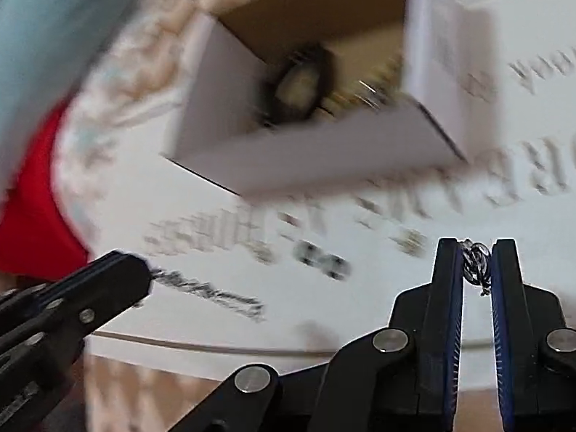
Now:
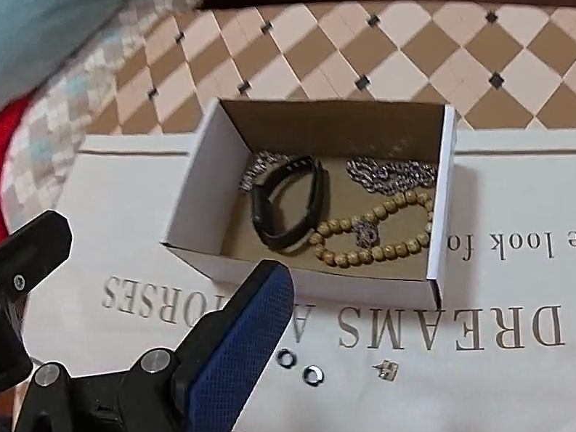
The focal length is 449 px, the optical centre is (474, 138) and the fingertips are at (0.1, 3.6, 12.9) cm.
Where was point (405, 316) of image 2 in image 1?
[423, 175]
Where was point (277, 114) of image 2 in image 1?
[267, 9]
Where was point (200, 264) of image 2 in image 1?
[214, 175]
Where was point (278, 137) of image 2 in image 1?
[278, 34]
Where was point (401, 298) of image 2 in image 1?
[405, 147]
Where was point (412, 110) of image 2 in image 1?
out of view
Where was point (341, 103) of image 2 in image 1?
out of view
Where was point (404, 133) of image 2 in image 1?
out of view
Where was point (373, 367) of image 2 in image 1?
[398, 244]
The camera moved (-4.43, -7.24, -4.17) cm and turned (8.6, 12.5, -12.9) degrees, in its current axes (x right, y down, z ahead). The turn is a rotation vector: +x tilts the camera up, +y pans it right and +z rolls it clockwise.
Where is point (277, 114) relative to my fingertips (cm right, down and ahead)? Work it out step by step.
Same point in image 1: (267, 9)
Lens distortion: too large to triangulate
Depth: about 30.7 cm
Right of the camera: about -14.4 cm
Down from the camera: about -1.8 cm
Offset = (right, down, depth) - fingertips = (-14.4, -1.8, 30.7) - (0.1, 3.6, 12.9) = (-14.5, -5.4, 17.8) cm
Would closing now pinch that exact spot? no
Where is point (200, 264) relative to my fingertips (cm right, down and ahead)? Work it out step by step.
Same point in image 1: (214, 175)
Lens distortion: large, but it mostly cancels out here
Corrected for the turn = (214, 175) rotated by (-8.6, -12.5, 12.9) degrees = (46, 173)
Parallax in x = 46 - 200 = -154 px
Pixels from centre = 46 - 474 = -428 px
Depth = (focal length * move right - pixels from centre * move ahead) / parallax = (449 * (-4.43) - (-428) * (-4.17)) / (-154) = (-1989.07 - 1784.76) / (-154) = -3773.83 / (-154) = 24.5 cm
Right of the camera: about -17.9 cm
Down from the camera: about 8.2 cm
Offset = (right, down, depth) - fingertips = (-17.9, 8.2, 24.5) - (0.1, 3.6, 12.9) = (-18.0, 4.6, 11.6) cm
Would closing now pinch that exact spot? no
